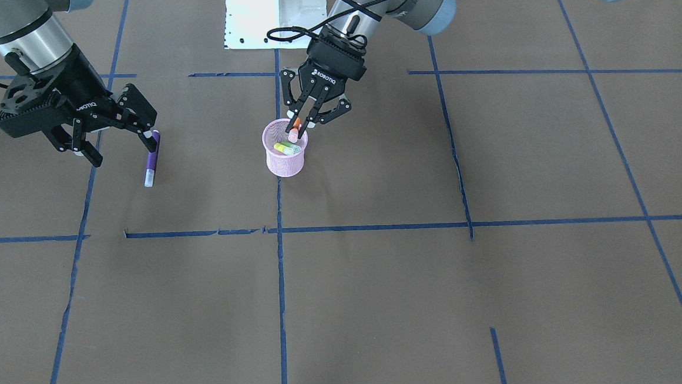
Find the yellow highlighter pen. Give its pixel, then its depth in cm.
(288, 151), 79.2 cm
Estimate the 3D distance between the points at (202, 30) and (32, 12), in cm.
63.4
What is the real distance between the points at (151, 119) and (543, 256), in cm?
79.6
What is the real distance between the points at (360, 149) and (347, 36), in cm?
36.5
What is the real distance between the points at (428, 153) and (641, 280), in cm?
49.0
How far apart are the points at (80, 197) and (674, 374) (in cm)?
120.1
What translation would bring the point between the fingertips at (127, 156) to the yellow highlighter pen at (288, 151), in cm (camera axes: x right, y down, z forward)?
23.7, -2.0, 17.5
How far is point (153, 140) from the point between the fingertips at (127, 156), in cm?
5.8
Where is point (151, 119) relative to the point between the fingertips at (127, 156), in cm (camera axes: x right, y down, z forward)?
5.8, -4.7, -5.6
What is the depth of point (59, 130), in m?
0.570
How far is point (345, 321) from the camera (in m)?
0.766
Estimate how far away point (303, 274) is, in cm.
80.1
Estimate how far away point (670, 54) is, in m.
1.081
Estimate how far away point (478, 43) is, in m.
1.067
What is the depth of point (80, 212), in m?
0.838
